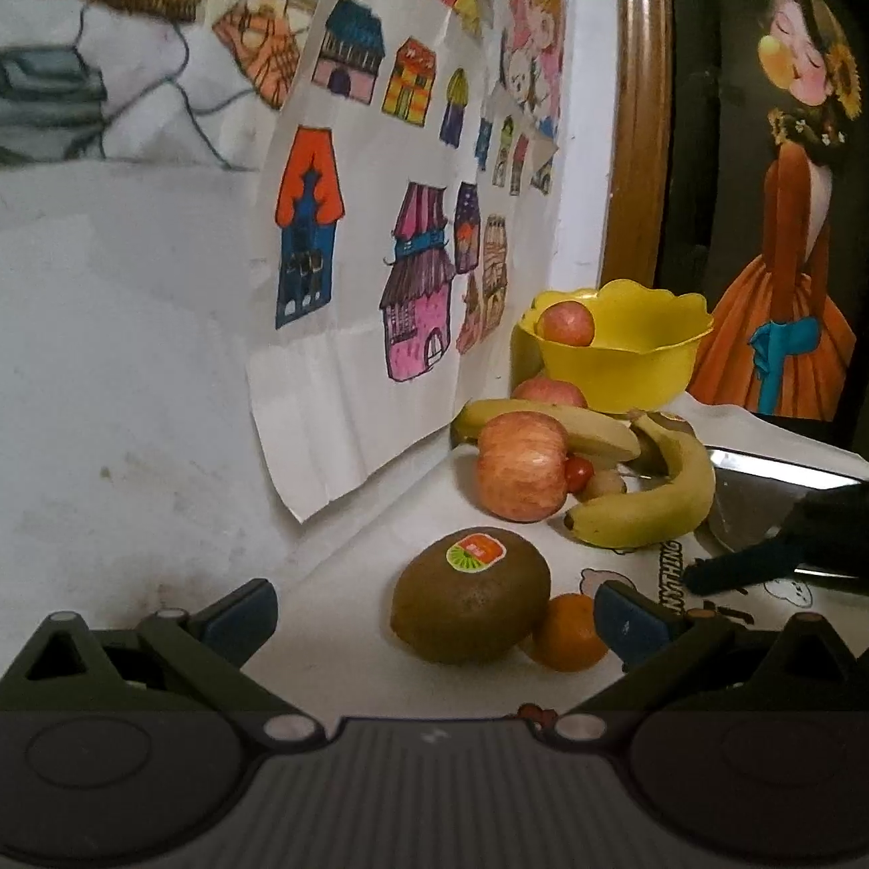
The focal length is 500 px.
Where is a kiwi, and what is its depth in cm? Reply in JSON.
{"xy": [473, 592], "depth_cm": 17.3}
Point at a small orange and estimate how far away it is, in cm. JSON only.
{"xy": [566, 644], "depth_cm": 18.4}
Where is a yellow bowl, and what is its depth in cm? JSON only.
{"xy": [656, 369], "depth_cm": 44.1}
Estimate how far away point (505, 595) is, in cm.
17.4
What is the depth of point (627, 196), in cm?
58.0
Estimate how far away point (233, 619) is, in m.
0.110
